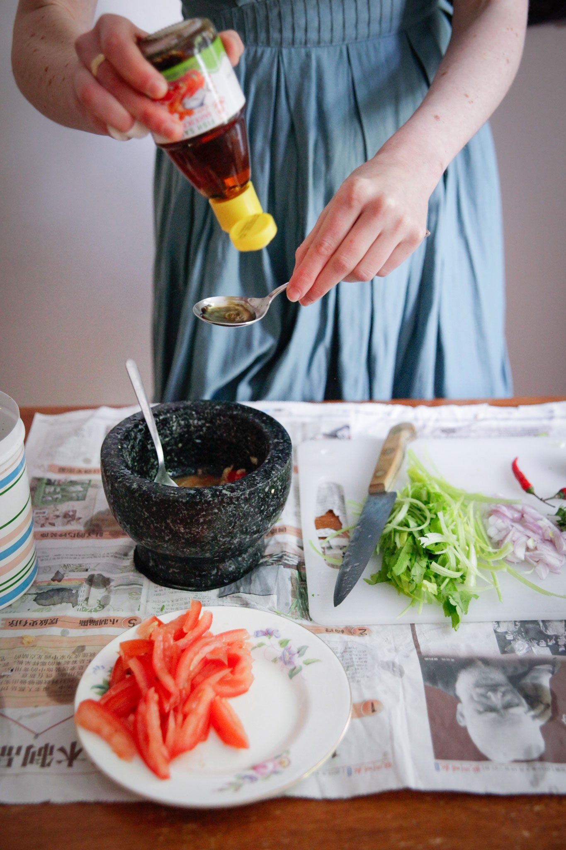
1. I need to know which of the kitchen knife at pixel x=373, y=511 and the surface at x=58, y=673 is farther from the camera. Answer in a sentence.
Of the two, the kitchen knife at pixel x=373, y=511 and the surface at x=58, y=673, the farther is the kitchen knife at pixel x=373, y=511.
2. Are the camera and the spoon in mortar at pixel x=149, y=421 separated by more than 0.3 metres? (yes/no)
yes
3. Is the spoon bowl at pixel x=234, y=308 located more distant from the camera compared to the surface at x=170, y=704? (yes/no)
yes
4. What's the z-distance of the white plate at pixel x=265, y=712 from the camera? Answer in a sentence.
Measured from the camera, the white plate at pixel x=265, y=712 is 0.570 metres away.
